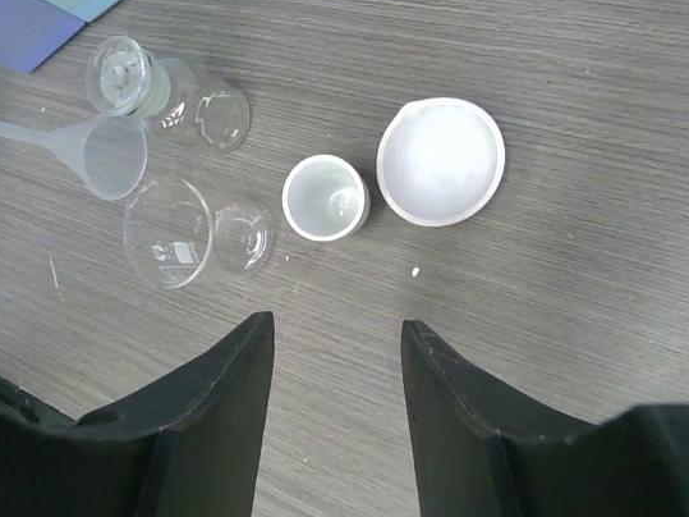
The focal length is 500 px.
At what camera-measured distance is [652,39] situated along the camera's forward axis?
0.787 feet

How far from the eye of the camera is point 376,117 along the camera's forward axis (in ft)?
0.95

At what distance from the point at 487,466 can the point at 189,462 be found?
0.04 metres

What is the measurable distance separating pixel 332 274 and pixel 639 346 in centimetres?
16.5

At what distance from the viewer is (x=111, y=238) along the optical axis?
0.36m

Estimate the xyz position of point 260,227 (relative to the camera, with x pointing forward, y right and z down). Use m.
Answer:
(0.316, -0.053, -0.020)

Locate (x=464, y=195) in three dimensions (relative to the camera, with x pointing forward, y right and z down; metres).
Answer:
(0.258, 0.062, -0.032)

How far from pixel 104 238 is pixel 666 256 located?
0.35 meters

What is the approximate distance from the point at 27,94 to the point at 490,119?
0.35m

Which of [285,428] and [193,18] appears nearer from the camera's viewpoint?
[285,428]

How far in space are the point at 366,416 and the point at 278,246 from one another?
11.5cm

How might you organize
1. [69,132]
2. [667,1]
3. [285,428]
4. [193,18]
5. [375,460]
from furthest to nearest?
1. [69,132]
2. [193,18]
3. [285,428]
4. [375,460]
5. [667,1]

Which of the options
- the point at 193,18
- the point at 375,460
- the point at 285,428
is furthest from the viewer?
the point at 193,18

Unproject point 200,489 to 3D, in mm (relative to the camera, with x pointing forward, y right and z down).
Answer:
(75, -22, 35)

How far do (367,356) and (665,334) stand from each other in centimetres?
15.2

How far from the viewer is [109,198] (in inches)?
14.14

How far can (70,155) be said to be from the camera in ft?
1.22

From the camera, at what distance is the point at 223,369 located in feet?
0.33

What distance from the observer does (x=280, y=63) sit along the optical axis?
1.019 feet

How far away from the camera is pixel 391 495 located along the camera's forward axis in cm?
28.6

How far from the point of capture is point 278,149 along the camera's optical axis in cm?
31.1

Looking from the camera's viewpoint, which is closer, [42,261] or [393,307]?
[393,307]

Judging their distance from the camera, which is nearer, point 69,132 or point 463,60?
point 463,60
